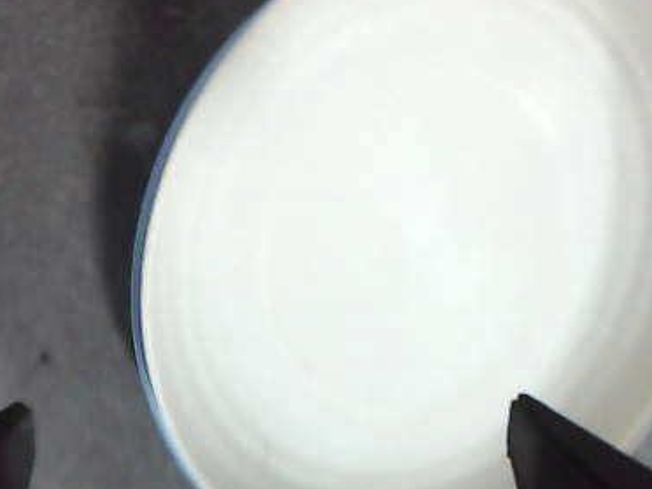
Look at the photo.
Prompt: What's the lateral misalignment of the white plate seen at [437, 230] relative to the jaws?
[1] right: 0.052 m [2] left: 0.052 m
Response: 1

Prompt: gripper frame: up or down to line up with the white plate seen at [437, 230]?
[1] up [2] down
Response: 2

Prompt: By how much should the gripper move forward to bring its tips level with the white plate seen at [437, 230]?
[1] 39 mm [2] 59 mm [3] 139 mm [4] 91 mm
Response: 3

